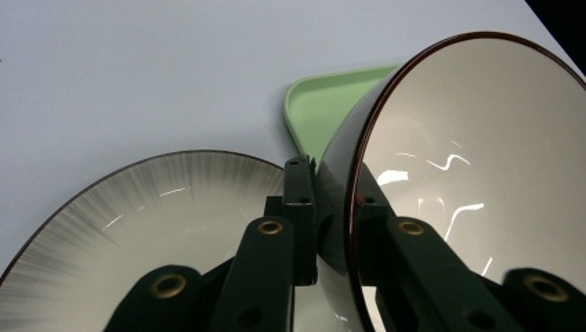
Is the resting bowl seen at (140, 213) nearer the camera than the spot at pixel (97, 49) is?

yes

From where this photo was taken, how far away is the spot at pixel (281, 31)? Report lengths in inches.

11.0

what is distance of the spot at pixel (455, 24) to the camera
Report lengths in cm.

41.6

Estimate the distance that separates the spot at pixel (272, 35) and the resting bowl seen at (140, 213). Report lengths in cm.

19.4

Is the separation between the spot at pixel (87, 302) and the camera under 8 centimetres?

no

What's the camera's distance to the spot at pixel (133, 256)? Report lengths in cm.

16.1

